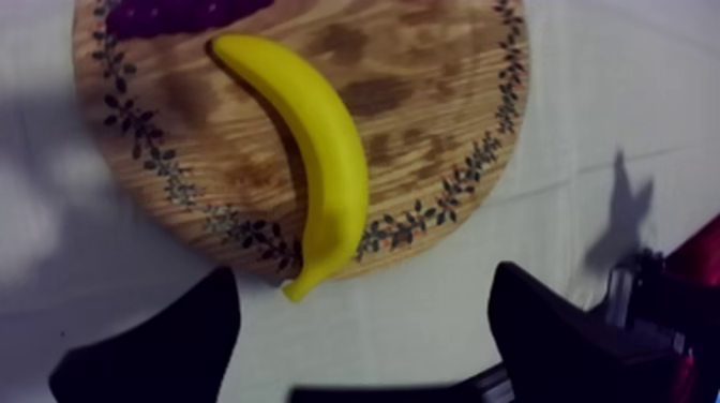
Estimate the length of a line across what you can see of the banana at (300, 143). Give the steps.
True span ≈ 14.2 cm
Opposite edges: (270, 39), (338, 270)
Apparent span = √((338 − 270)² + (270 − 39)²) = 241 px
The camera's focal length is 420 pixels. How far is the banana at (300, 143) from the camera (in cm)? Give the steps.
Distance = focal length × true span ÷ apparent span = 420 × 14.2 ÷ 241 = 24.7 cm
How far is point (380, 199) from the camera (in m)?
0.276
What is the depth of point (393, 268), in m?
0.295
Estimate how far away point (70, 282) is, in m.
0.207
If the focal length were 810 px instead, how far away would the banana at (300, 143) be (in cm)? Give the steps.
Distance = focal length × true span ÷ apparent span = 810 × 14.2 ÷ 241 = 47.7 cm
